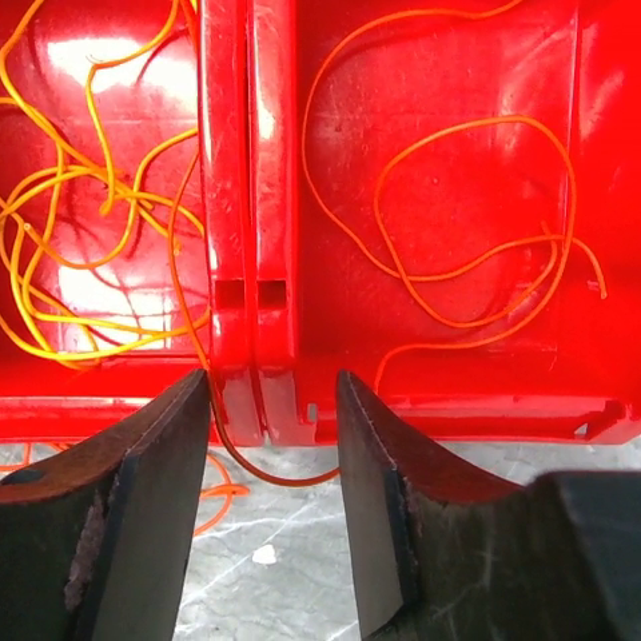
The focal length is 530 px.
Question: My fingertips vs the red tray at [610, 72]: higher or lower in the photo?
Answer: lower

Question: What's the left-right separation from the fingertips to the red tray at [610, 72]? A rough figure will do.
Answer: right: 11 centimeters

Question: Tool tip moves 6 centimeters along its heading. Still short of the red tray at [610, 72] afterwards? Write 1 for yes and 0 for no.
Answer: 1

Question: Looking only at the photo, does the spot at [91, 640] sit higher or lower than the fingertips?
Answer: lower

